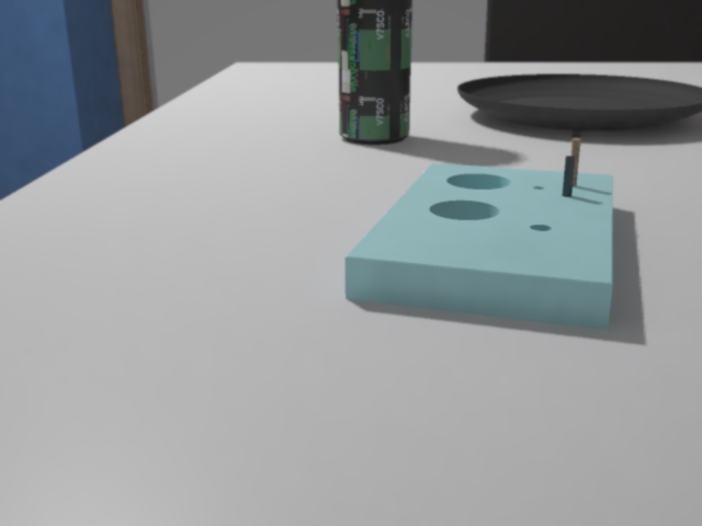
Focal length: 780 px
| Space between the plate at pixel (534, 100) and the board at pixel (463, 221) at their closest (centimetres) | 16.6 |
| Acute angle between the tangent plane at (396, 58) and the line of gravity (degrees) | 0 |
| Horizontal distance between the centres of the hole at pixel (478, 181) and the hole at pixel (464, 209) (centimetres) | 5.2 |
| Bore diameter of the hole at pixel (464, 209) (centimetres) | 3.2 |
